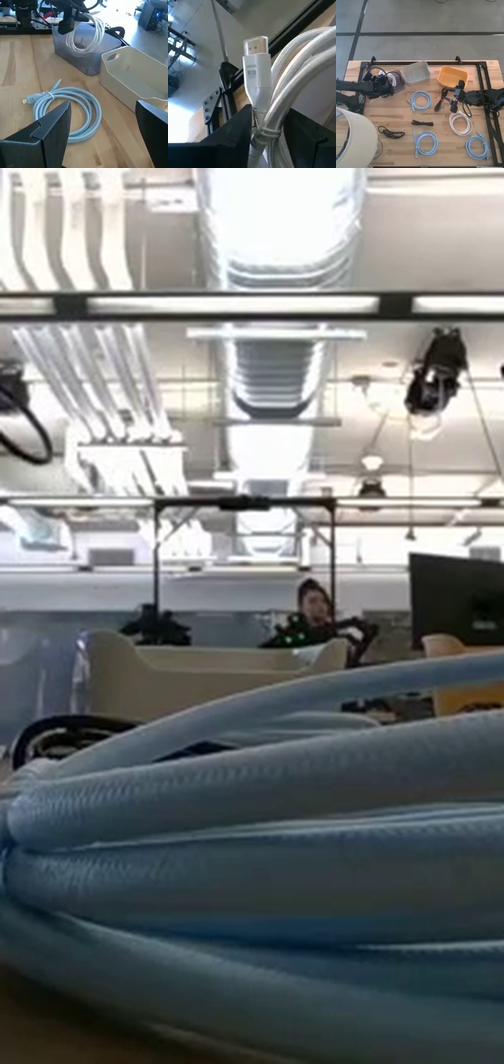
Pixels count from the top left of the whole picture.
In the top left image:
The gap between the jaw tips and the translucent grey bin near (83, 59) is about 33.3 centimetres.
